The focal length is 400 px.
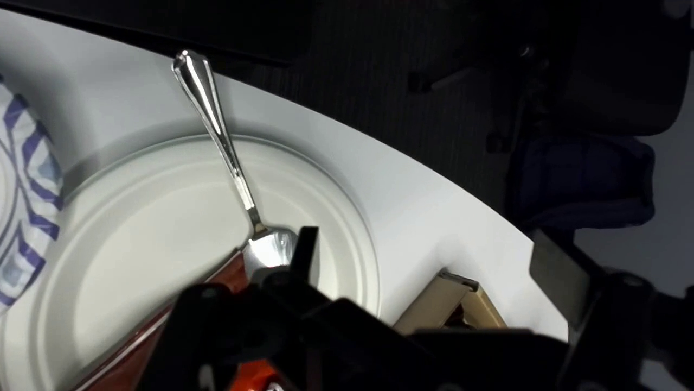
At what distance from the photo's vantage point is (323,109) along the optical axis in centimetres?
99.9

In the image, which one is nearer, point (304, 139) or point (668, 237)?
point (304, 139)

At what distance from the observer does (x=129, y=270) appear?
0.238m

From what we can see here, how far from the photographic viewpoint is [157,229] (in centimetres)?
24.3

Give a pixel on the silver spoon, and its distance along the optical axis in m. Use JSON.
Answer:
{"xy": [236, 174], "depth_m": 0.258}

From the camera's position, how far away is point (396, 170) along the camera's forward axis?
324 millimetres

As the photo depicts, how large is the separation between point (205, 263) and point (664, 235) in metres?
1.413

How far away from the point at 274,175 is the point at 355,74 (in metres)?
0.821

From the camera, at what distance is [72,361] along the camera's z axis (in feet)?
0.746

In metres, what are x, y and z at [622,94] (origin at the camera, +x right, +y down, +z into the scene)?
(0.589, -0.223, 0.861)

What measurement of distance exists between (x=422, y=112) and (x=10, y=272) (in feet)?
3.507

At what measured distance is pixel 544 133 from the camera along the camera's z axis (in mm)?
1283

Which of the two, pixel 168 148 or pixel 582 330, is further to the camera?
pixel 168 148

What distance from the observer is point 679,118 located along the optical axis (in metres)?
1.199

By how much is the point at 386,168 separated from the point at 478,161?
103.1cm

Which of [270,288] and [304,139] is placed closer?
[270,288]

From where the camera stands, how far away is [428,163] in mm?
1179

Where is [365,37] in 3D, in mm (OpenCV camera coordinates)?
(40, -419, 1043)
